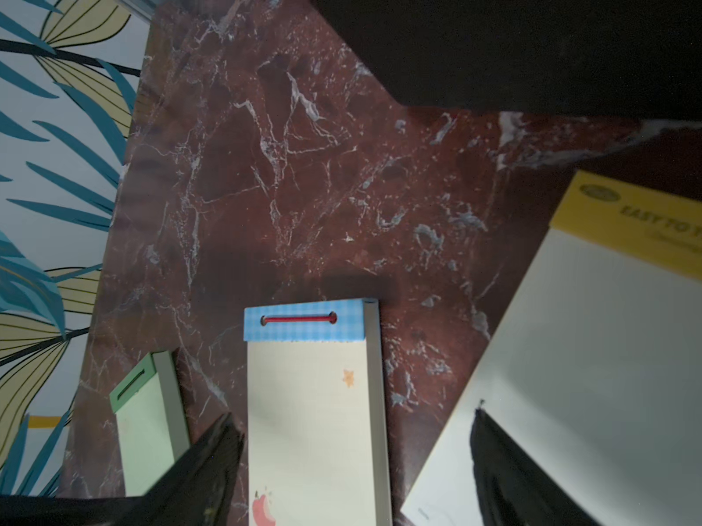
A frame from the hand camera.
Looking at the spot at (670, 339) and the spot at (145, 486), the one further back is the spot at (145, 486).
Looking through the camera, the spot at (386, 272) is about 16 cm away.
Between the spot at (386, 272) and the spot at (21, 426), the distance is 58 cm.
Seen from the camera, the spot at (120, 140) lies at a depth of 44 cm.
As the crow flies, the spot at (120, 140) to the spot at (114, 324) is 26 cm.
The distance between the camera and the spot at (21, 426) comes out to 41 cm.
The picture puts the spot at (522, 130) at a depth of 13 cm.
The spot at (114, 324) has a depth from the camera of 36 cm.
